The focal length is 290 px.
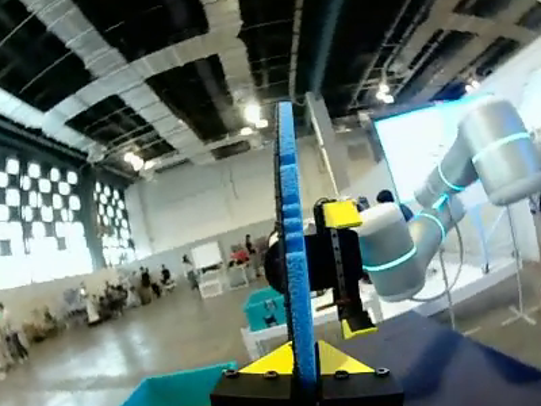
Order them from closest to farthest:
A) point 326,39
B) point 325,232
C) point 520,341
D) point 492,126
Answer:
1. point 325,232
2. point 492,126
3. point 520,341
4. point 326,39

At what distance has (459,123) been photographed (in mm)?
398

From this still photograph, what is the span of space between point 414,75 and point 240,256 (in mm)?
7422

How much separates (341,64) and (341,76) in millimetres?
530

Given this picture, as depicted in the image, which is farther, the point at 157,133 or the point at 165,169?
the point at 165,169

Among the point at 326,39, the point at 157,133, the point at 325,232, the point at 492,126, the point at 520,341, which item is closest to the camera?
the point at 325,232

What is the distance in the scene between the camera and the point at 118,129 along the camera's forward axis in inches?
298.23

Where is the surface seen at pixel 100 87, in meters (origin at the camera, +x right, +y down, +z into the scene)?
(-4.099, -2.804, 5.540)

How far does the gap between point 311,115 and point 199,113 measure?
3.30 meters

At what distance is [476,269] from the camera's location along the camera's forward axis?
8.808 ft

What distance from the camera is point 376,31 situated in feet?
18.43

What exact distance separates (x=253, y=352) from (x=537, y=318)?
217.5cm

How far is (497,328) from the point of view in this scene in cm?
156.9

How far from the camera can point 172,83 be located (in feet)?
21.95

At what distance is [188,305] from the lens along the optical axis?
6904 mm

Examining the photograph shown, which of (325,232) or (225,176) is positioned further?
(225,176)

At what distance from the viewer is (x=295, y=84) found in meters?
7.67

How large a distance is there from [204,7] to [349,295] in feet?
19.86

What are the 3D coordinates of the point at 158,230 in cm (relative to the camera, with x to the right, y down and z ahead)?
(-366.3, 82.3, 882.7)

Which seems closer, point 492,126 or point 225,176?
point 492,126

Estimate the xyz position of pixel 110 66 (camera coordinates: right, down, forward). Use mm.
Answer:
(-3639, -3062, 5122)

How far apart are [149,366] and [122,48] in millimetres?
6205

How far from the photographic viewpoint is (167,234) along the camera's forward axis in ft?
28.77
